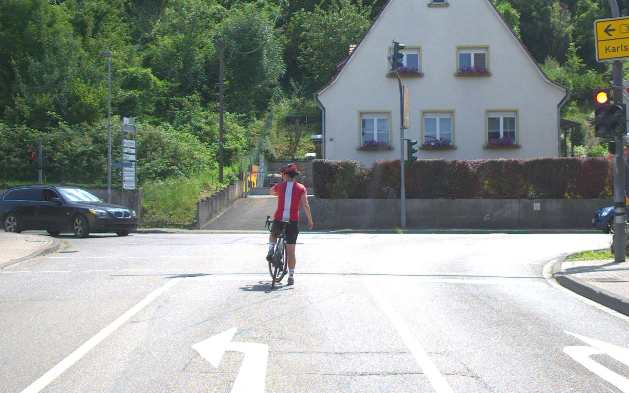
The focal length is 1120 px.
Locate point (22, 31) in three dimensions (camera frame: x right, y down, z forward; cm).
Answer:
(-1399, -774, 5421)

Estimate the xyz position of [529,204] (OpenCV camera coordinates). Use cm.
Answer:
(776, 42, 4010)

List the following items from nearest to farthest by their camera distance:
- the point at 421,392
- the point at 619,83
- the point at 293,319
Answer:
the point at 421,392, the point at 293,319, the point at 619,83

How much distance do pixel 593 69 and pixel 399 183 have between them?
37813 mm

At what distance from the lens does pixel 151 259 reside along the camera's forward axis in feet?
66.4

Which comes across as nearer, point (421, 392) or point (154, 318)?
point (421, 392)

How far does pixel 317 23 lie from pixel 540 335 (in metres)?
62.3

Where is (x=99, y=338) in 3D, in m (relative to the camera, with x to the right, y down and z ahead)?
(-1.92, 1.31, 10.10)

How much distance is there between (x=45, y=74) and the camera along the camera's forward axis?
48965 mm

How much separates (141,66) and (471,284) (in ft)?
140

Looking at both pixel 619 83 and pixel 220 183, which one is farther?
pixel 619 83

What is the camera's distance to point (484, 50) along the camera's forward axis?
1805 inches

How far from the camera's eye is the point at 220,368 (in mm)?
8711

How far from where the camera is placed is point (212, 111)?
60.1 meters

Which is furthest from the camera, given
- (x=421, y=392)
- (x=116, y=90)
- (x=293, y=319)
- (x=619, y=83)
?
(x=619, y=83)

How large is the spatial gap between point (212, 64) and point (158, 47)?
16.0ft

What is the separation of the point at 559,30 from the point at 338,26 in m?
15.1

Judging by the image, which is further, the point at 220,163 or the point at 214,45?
the point at 214,45

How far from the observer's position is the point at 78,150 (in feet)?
145

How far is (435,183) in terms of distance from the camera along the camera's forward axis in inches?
1590

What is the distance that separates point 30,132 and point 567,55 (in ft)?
135

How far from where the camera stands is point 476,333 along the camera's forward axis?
11010 mm

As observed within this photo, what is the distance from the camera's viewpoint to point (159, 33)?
68.4 m
